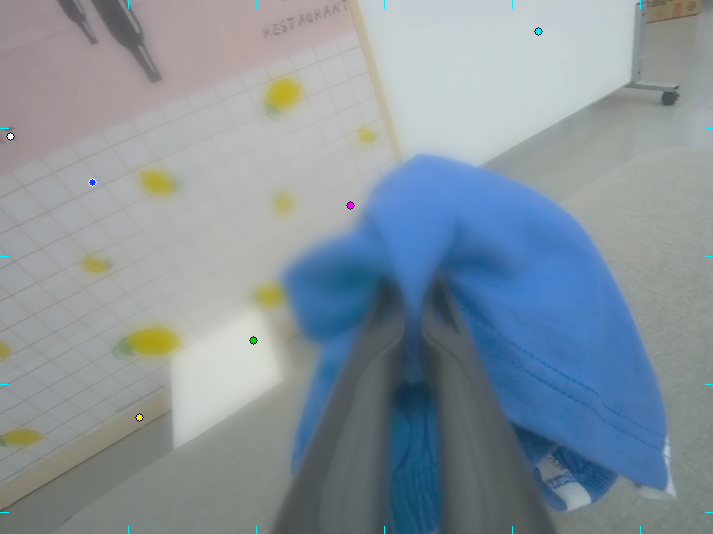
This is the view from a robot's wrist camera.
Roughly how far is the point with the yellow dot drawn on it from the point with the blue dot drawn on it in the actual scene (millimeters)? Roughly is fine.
570
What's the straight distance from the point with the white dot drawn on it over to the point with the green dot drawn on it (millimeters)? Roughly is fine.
534
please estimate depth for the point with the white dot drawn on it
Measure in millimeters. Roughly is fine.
573
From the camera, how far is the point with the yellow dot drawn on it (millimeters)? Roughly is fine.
912
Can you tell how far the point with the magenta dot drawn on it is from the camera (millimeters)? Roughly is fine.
872
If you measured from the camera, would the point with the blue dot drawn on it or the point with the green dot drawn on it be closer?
point with the blue dot drawn on it
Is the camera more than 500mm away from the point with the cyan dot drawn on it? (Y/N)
Y
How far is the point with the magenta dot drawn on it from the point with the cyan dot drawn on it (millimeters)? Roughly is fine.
861
